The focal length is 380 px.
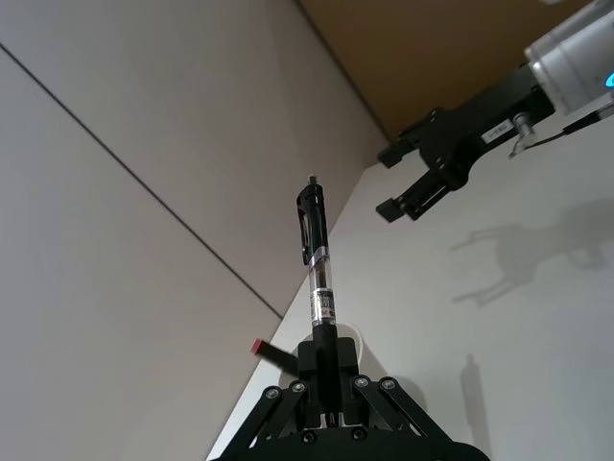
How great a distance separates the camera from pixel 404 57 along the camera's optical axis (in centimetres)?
80.5

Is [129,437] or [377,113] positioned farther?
[377,113]

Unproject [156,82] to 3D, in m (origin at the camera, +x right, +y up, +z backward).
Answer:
(-0.221, 0.222, -0.556)

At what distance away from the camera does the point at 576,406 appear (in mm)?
278

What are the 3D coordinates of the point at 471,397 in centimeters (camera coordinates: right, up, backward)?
(14.7, -14.6, -33.3)

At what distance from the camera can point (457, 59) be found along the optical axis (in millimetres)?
759

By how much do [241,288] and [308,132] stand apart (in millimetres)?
350

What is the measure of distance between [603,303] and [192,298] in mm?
480

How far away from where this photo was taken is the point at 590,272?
0.344 m

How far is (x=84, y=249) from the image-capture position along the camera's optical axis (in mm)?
464

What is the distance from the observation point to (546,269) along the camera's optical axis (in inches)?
14.86

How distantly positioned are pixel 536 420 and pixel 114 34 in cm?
65.5

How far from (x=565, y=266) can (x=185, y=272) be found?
0.466m

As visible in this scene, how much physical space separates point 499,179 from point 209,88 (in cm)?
46.8

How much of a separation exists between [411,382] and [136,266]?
1.214 feet

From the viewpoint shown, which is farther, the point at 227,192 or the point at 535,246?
the point at 227,192

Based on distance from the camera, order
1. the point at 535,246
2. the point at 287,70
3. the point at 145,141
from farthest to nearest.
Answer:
the point at 287,70
the point at 145,141
the point at 535,246

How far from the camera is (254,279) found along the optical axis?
2.051ft

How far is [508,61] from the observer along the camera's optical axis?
2.367 ft

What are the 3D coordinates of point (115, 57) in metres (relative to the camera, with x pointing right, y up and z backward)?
(-0.265, 0.243, -0.519)

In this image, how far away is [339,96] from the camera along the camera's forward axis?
852 mm

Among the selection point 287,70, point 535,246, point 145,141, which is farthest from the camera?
point 287,70

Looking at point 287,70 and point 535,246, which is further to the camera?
point 287,70
